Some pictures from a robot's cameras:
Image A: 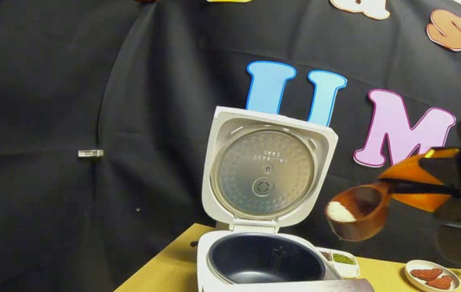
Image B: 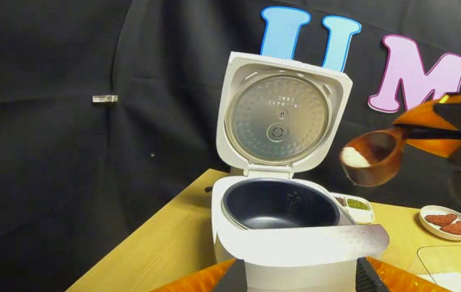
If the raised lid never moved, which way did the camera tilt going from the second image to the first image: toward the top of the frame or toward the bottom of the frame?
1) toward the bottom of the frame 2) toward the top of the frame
2

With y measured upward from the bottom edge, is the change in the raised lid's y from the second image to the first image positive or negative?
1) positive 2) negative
2

